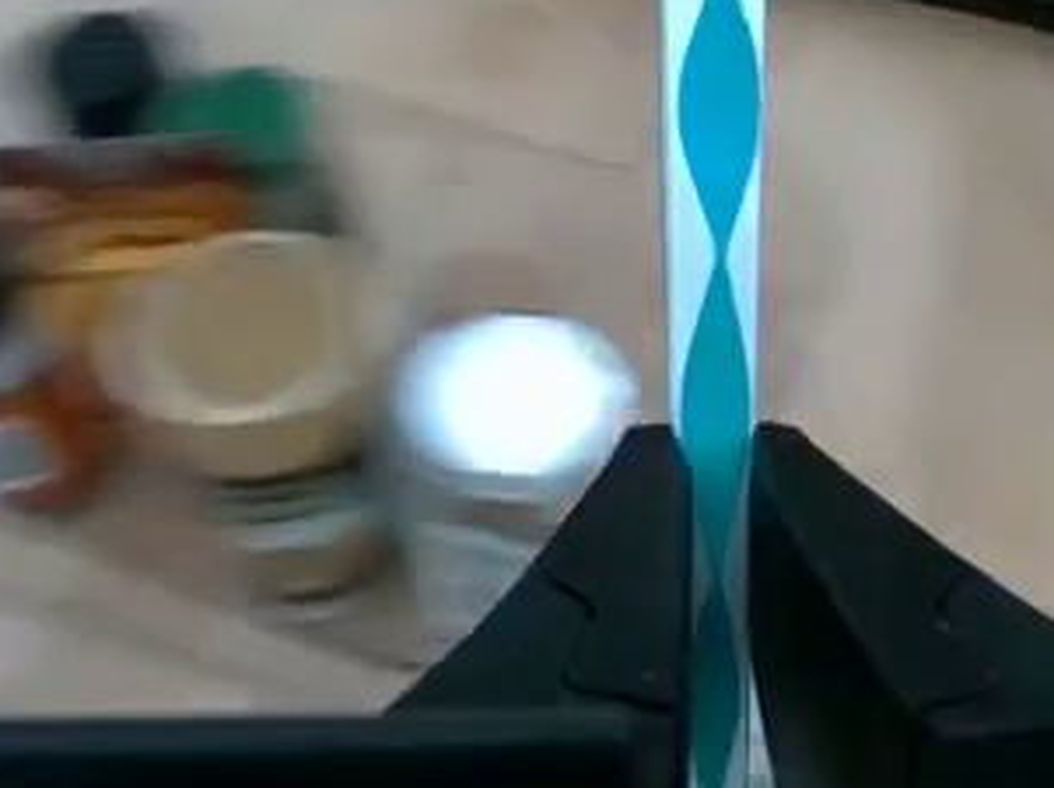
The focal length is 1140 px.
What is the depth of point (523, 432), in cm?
25.7
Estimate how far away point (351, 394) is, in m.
0.265
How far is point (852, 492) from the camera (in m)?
0.089
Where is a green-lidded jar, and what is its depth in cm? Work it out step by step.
Position in the image: (246, 103)
Endpoints: (191, 78), (332, 193)
Apparent span = √((332 - 191)² + (193 - 78)²) = 182 px
Real span ≈ 5.4 cm
Depth = focal length × real span / apparent span = 1140 × 5.4 / 182 = 33.8 cm
